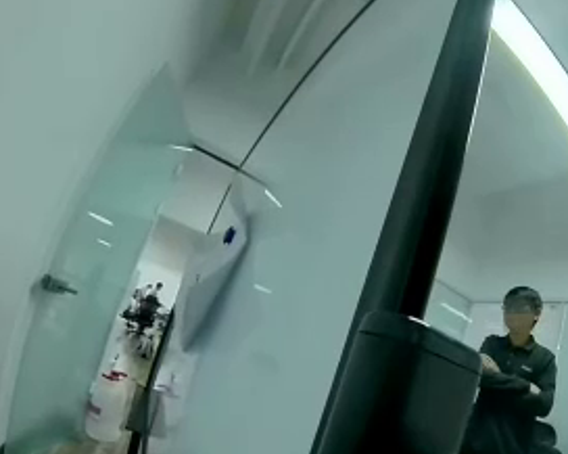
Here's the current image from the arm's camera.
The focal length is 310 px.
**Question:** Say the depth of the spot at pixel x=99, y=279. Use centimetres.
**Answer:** Depth: 187.4 cm.

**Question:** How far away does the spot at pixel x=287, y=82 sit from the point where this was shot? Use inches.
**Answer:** Roughly 118.2 in from the viewpoint.

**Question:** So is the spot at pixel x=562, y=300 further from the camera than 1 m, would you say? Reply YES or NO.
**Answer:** YES

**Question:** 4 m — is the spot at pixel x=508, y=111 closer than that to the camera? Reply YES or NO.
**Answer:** YES

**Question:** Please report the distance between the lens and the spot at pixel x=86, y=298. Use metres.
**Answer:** Looks like 1.775 m.

